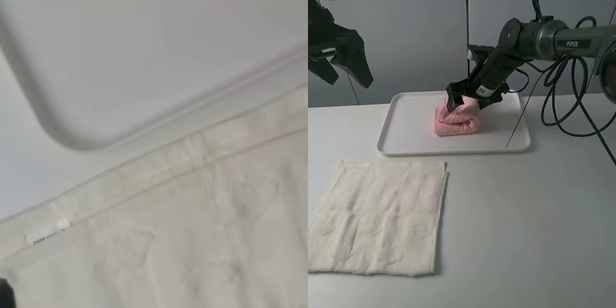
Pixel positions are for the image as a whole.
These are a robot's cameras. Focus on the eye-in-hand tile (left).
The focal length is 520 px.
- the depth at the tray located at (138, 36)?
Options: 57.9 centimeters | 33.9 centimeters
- 33.9 centimeters
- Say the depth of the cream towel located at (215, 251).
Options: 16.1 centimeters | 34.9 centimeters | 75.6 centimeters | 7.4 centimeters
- 34.9 centimeters
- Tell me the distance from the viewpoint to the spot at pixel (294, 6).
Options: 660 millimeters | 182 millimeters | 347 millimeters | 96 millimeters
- 347 millimeters
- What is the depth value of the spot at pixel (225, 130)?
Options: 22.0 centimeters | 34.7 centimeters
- 34.7 centimeters
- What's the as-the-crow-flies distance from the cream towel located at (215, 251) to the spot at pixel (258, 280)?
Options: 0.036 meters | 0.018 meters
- 0.036 meters
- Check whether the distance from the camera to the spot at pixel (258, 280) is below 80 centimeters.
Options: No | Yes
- Yes
